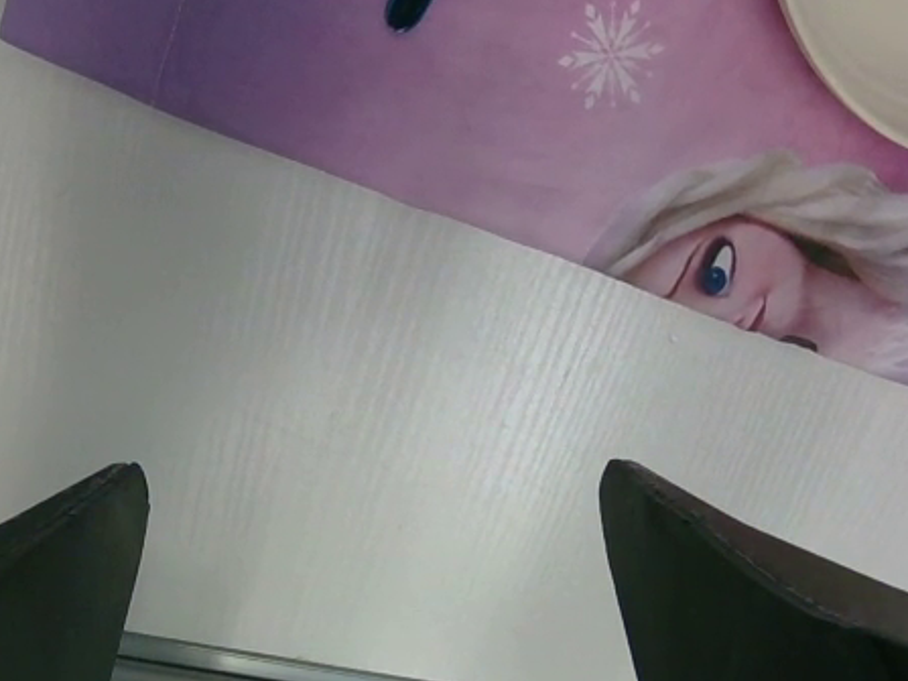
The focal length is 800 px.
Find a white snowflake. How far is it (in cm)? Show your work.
Pixel: (614, 53)
Endpoints: (585, 108), (637, 0)
Size in the image = √((637 - 585)² + (108 - 0)²) = 120 px
True size ≈ 3.7 cm
Depth = focal length · true size / size in the image = 800 · 3.7 / 120 = 24.7 cm
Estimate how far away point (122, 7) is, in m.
0.241
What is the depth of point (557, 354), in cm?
29.2
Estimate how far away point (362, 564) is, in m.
0.312
